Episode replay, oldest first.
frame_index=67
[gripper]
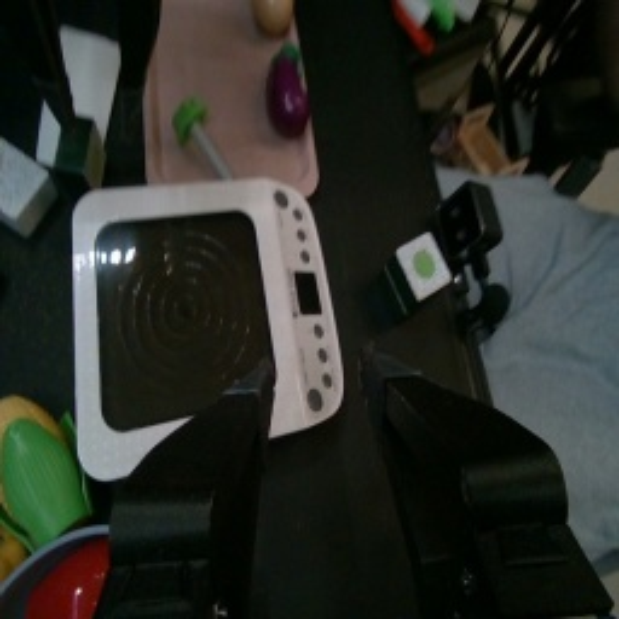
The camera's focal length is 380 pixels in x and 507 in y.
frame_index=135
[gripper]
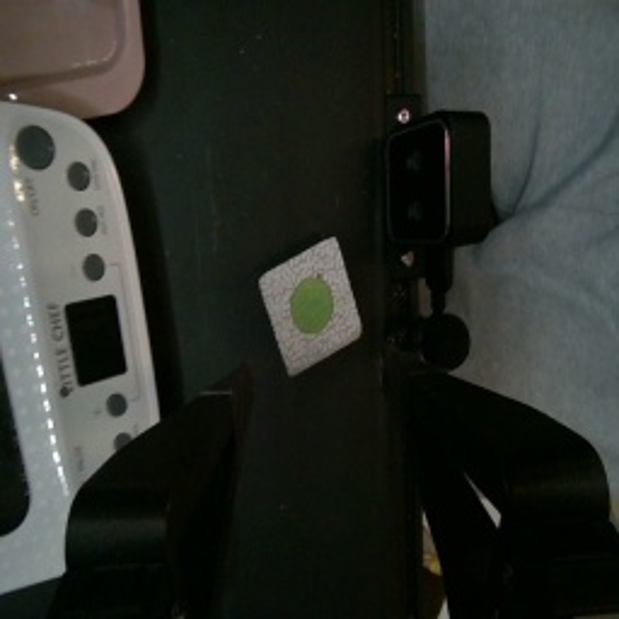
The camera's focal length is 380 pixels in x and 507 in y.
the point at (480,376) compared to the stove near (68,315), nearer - the stove near (68,315)
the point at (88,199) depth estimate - 16.2 cm
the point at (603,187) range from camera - 38.4 cm
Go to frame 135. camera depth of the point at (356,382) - 22.9 cm
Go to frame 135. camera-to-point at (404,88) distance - 21.0 cm
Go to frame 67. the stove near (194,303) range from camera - 25.5 cm
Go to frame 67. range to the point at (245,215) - 28.3 cm
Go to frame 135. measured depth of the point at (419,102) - 21.2 cm
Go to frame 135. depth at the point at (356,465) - 23.7 cm
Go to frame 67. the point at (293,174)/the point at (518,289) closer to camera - the point at (293,174)
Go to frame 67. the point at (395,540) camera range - 28.9 cm
